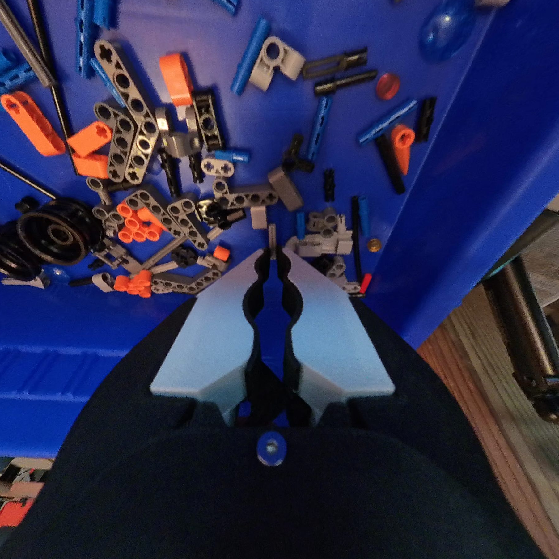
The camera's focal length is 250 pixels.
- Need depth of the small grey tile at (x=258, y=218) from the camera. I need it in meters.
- 0.132 m.
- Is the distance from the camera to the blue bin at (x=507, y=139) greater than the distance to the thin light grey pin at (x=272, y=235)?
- Nope.
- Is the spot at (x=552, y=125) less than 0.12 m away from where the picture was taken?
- Yep.
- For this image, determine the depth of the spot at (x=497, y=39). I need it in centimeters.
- 8.4 cm.
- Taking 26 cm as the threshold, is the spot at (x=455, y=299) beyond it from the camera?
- Nope.
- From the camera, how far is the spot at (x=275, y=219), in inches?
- 5.6 in.
